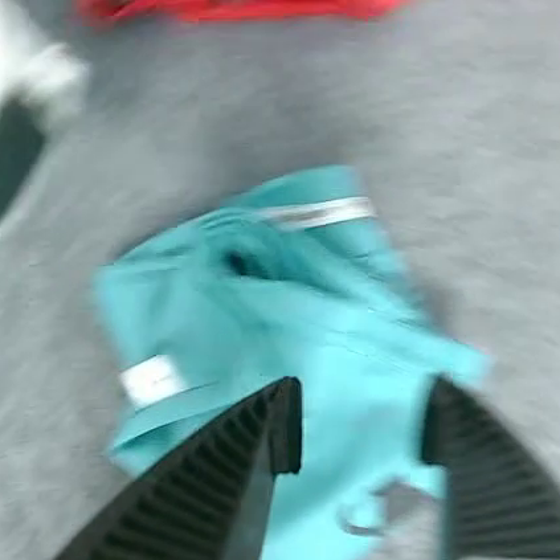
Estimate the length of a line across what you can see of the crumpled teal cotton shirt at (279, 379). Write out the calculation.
Physical size ≈ 17.0 cm
Edge pixels: (170, 227), (383, 525)
Size in pixels = √((383 − 170)² + (525 − 227)²) = 366 px
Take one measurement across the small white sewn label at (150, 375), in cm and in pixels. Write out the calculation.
Physical size ≈ 1.8 cm
Edge pixels: (143, 361), (161, 398)
Size in pixels = √((161 − 143)² + (398 − 361)²) = 41 px
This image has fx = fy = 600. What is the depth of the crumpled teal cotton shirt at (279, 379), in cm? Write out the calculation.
Depth = focal length × physical size / size in pixels = 600 × 17.0 / 366 = 27.9 cm
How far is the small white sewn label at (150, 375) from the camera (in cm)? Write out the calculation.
Depth = focal length × physical size / size in pixels = 600 × 1.8 / 41 = 26.3 cm
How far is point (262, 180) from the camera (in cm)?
32.5
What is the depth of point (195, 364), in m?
0.251
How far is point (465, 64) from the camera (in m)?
0.385
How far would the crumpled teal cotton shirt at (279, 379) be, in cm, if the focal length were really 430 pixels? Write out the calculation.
Depth = focal length × physical size / size in pixels = 430 × 17.0 / 366 = 20.0 cm
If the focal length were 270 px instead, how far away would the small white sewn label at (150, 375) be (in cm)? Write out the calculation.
Depth = focal length × physical size / size in pixels = 270 × 1.8 / 41 = 11.9 cm
